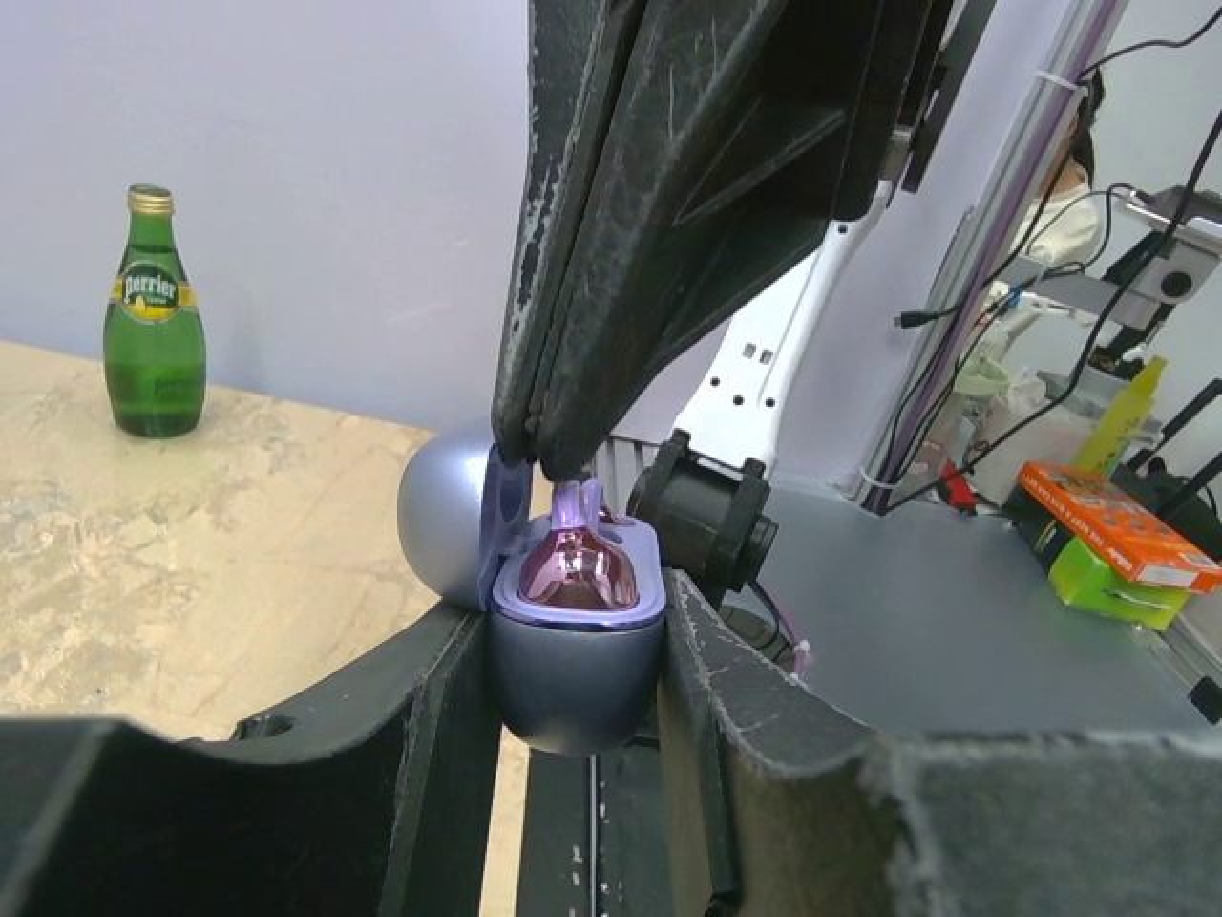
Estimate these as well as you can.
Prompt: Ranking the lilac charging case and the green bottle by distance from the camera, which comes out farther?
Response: the green bottle

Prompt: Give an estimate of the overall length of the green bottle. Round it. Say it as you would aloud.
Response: nineteen centimetres

